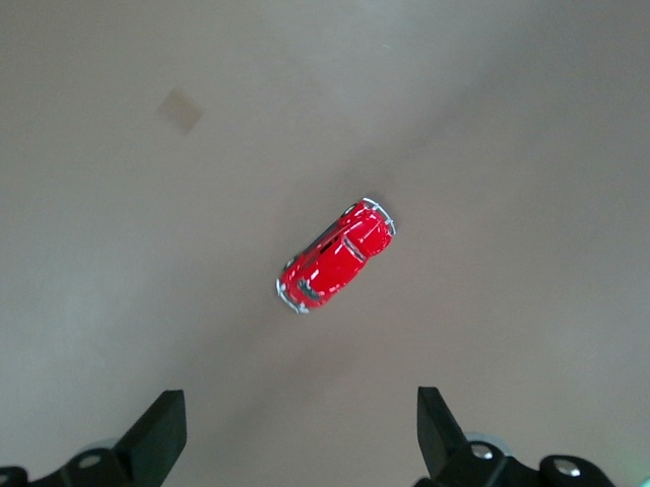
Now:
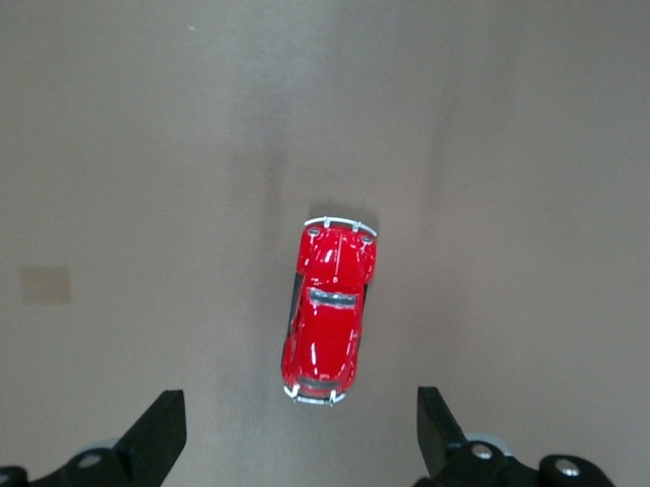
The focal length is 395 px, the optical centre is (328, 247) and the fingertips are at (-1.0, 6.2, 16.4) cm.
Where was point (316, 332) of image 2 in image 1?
[326, 262]
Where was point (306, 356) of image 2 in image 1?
[308, 272]
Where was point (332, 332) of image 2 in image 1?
[336, 269]
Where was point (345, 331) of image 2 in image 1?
[344, 274]
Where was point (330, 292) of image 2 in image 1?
[353, 245]
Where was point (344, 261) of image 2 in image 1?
[372, 235]
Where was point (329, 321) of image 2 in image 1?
[340, 261]
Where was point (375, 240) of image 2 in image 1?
[392, 236]
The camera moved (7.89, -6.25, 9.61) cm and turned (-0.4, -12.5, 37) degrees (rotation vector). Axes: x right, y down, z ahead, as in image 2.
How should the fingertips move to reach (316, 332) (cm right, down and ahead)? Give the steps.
Same point in image 1: (326, 262)
Lens distortion: small
Without the rotation = (326, 262) rotated by (0.4, 12.5, -37) degrees = (416, 230)
Disparity in y = 230 - 332 = -102 px
Pixels from centre = 230 - 247 = -17 px
Depth = (focal length * move down - pixels from centre * move ahead) / disparity = (395 * (-6.25) - (-17) * 9.61) / (-102) = (-2468.75 - (-163.37)) / (-102) = -2305.38 / (-102) = 22.6 cm
Right of the camera = (x - centre x) * depth / focal length = (316 - 328) * 22.6 / 395 = -0.7 cm
Down from the camera = (y - centre y) * depth / focal length = (332 - 247) * 22.6 / 395 = 4.9 cm
Offset = (right, down, depth) - fingertips = (-0.7, 4.9, 22.6) - (-1.0, 6.2, 16.4) = (0.3, -1.3, 6.2) cm
Between the fingers? no
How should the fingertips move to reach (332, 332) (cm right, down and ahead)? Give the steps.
Same point in image 1: (336, 269)
Lens distortion: small
Without the rotation = (336, 269) rotated by (0.4, 12.5, -37) degrees = (429, 230)
Disparity in y = 230 - 332 = -102 px
Pixels from centre = 230 - 247 = -17 px
Depth = (focal length * move down - pixels from centre * move ahead) / disparity = (395 * (-6.25) - (-17) * 9.61) / (-102) = (-2468.75 - (-163.37)) / (-102) = -2305.38 / (-102) = 22.6 cm
Right of the camera = (x - centre x) * depth / focal length = (332 - 328) * 22.6 / 395 = 0.2 cm
Down from the camera = (y - centre y) * depth / focal length = (332 - 247) * 22.6 / 395 = 4.9 cm
Offset = (right, down, depth) - fingertips = (0.2, 4.9, 22.6) - (-1.0, 6.2, 16.4) = (1.2, -1.3, 6.2) cm
Between the fingers? no
